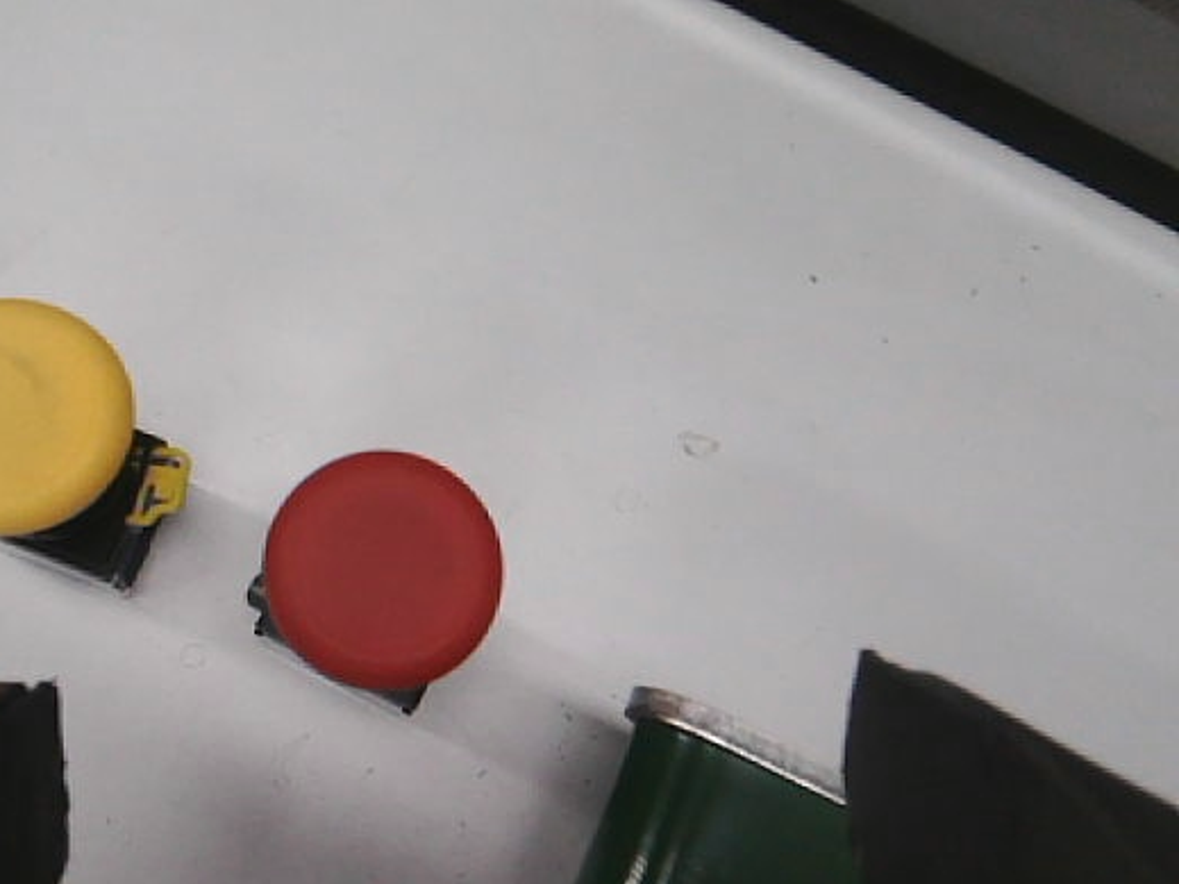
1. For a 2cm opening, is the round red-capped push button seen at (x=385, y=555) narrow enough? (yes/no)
no
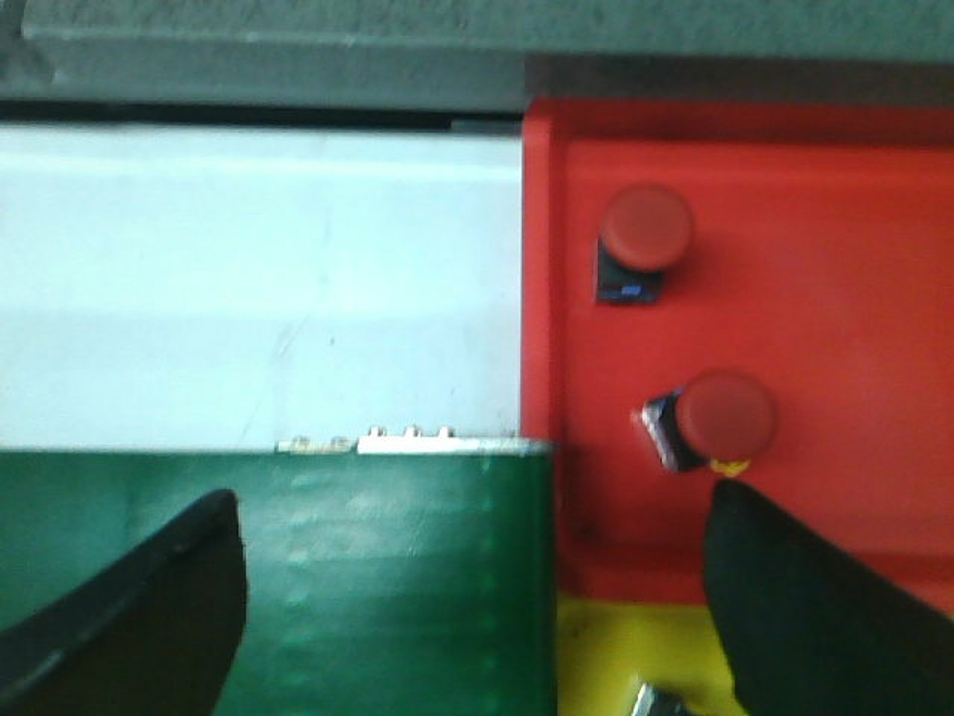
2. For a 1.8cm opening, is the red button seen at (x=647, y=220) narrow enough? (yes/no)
no
